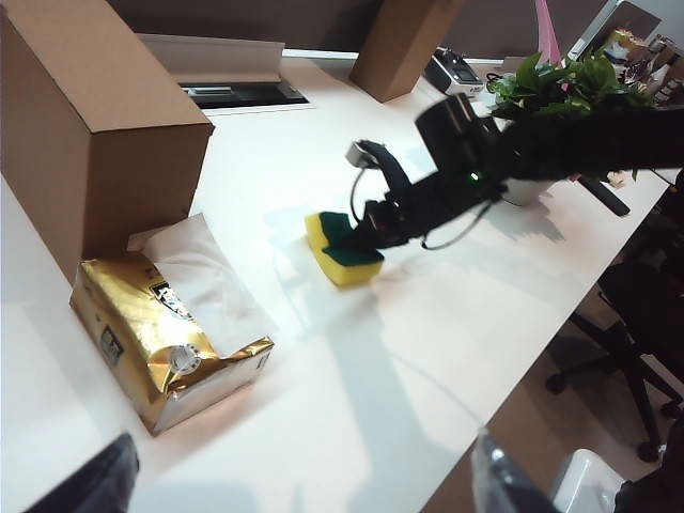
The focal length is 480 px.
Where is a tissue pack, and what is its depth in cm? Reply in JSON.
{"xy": [167, 366], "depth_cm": 34.8}
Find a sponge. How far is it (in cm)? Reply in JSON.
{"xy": [347, 266], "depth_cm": 55.9}
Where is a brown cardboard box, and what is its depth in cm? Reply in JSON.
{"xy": [105, 138], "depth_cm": 31.8}
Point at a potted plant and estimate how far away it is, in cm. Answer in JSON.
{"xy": [583, 88], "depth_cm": 84.3}
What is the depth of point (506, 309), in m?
0.693
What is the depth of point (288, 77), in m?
0.913
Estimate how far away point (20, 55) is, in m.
0.355
